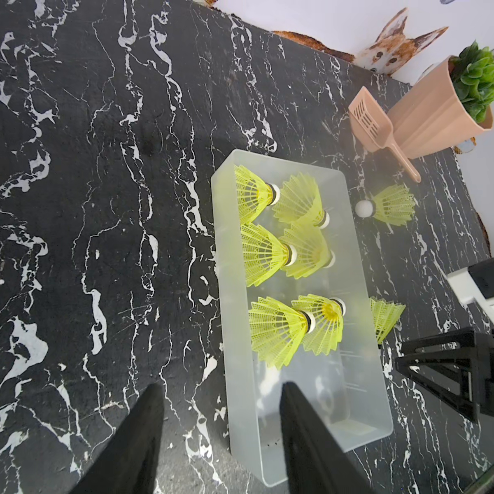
Operator: Identify whether the frosted translucent storage box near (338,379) is left or right of the gripper in the image. Tell me briefly.
Robot: Right for the frosted translucent storage box.
Operator: I'm aiming for the pinched shuttlecock near (280,325): left or right from here? Tell me briefly.
Robot: Right for the pinched shuttlecock near (280,325).
Operator: From this vantage point, how far off is the frosted translucent storage box? Tell me briefly.
Robot: 34.6 cm.
